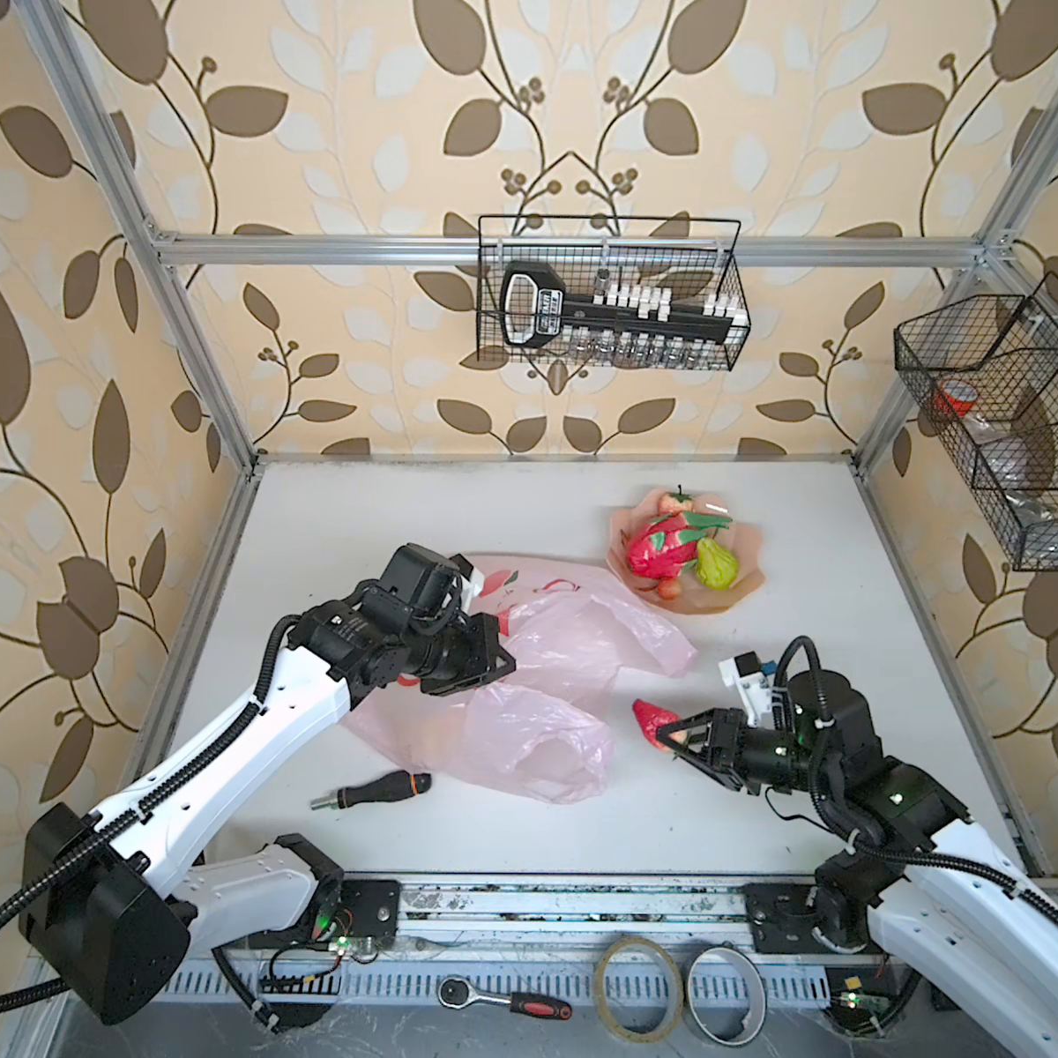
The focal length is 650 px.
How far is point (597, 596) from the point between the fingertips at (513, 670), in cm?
16.1
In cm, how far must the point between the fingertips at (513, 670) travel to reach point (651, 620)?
20.6
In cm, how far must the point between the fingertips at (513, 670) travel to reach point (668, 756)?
20.9
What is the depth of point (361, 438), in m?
1.224
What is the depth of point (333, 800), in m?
0.826
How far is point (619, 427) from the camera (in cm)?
121.0
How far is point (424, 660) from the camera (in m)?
0.628
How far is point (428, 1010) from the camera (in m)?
0.703
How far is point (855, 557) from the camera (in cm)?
108.6
